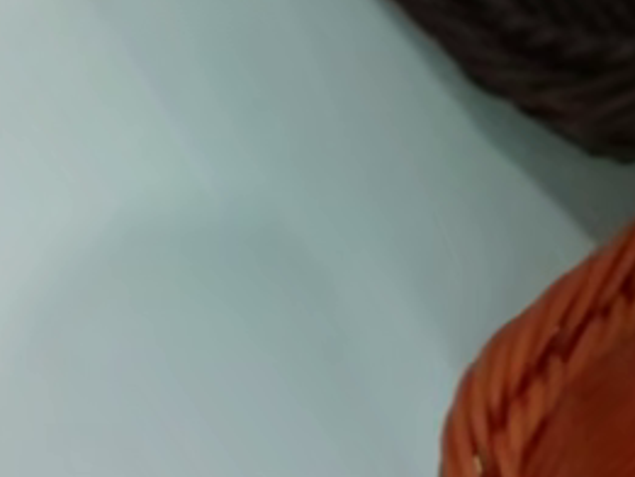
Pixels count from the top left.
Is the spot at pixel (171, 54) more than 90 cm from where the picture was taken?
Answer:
no
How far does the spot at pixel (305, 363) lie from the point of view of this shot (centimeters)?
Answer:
about 35.5 cm
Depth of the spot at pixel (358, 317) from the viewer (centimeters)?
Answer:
about 35.9 cm
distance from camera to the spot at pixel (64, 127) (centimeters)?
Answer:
about 38.7 cm
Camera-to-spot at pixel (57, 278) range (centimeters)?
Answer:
about 37.0 cm
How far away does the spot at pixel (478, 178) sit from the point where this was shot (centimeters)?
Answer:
about 37.2 cm
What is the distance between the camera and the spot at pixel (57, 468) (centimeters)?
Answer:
about 35.0 cm
